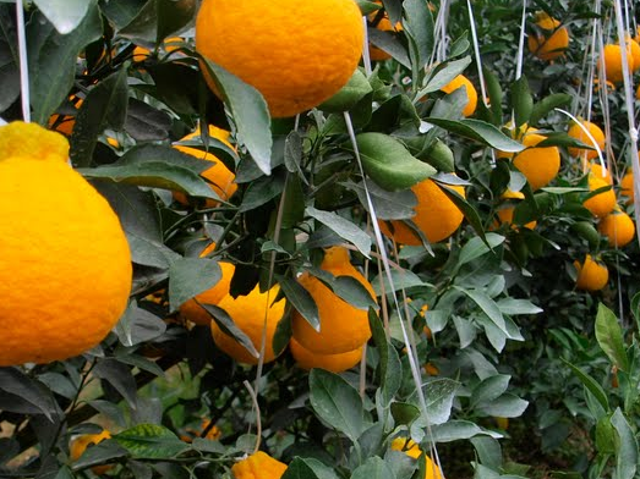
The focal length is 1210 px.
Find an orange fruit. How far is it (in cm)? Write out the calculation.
Pixel: (27, 255)
Edge pixels: (22, 122), (29, 361)
Apparent size = √((29 - 22)² + (361 - 122)²) = 239 px
Real size ≈ 10.4 cm
Distance from the camera = focal length · real size / apparent size = 1210 · 10.4 / 239 = 52.7 cm
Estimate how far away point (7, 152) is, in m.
0.56
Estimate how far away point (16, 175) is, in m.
0.54
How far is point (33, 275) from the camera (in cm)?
52.1
